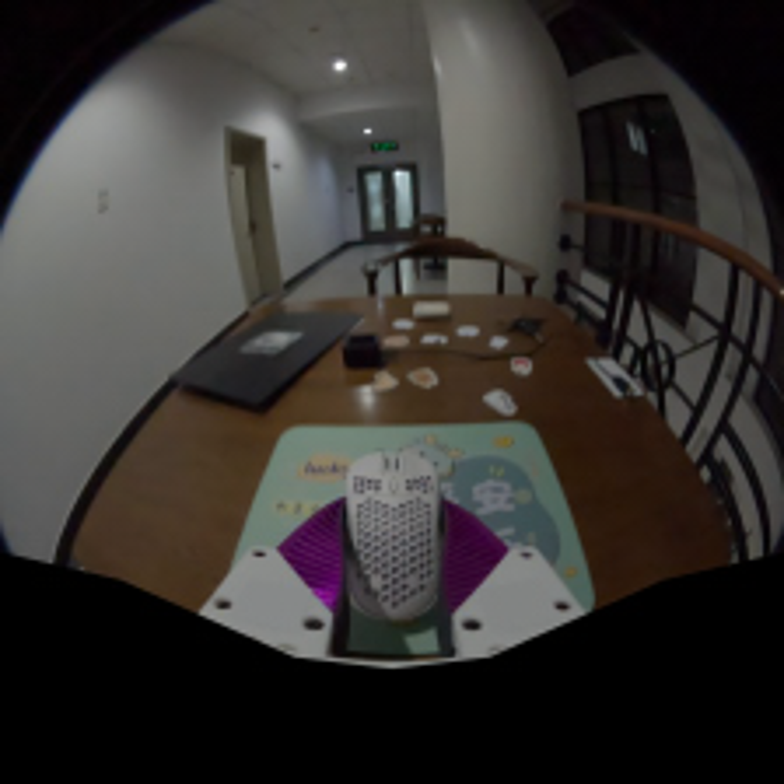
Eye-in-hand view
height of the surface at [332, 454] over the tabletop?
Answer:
~0.000 metres
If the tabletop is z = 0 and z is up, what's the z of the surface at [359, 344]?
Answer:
~0.030 metres
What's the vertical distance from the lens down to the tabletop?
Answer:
~0.213 metres
